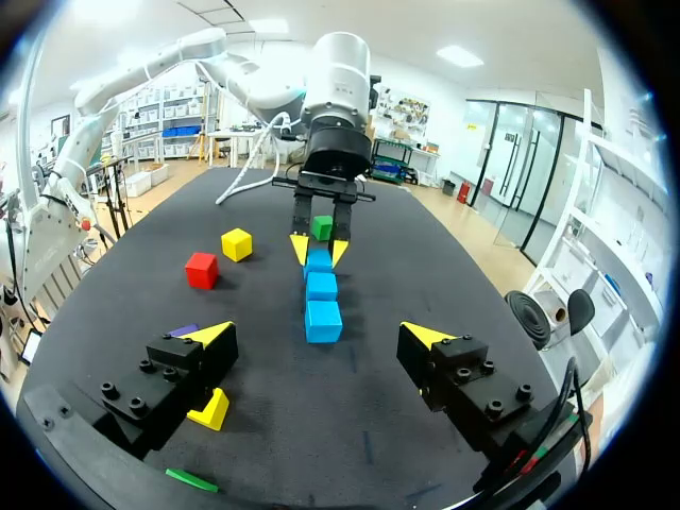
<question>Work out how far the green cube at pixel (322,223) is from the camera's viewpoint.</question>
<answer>About 0.355 m.</answer>
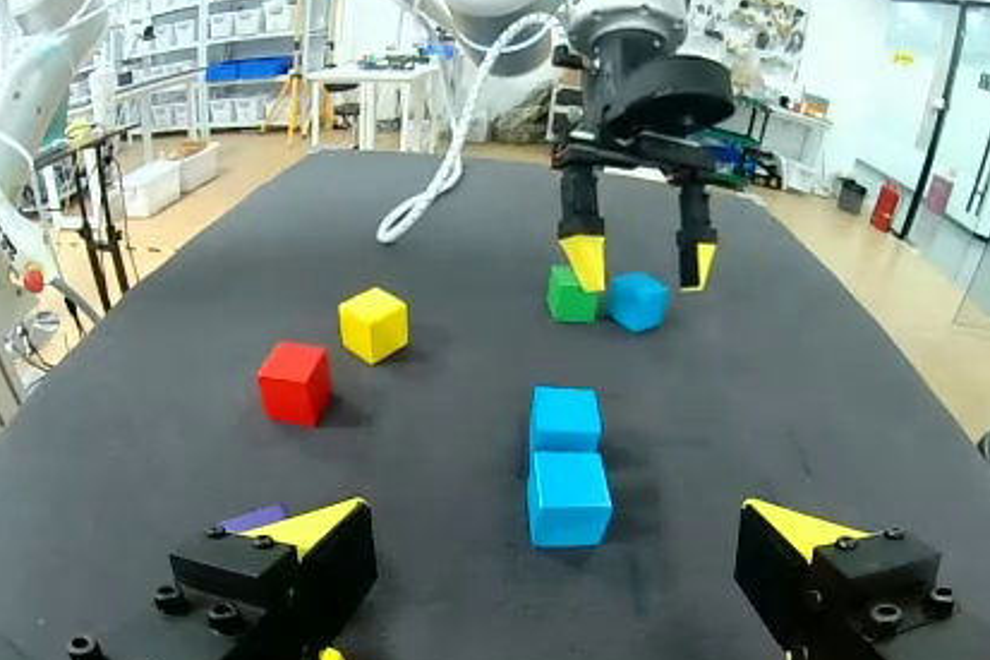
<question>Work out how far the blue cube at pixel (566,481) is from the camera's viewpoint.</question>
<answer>About 0.200 m.</answer>
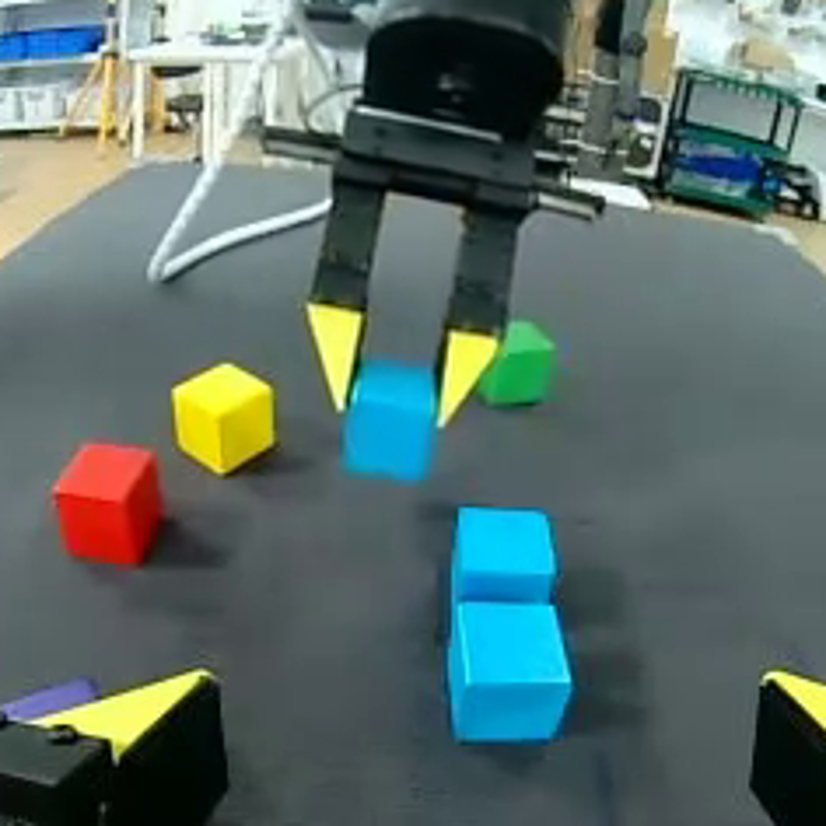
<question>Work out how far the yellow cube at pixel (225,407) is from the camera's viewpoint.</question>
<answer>About 0.274 m.</answer>
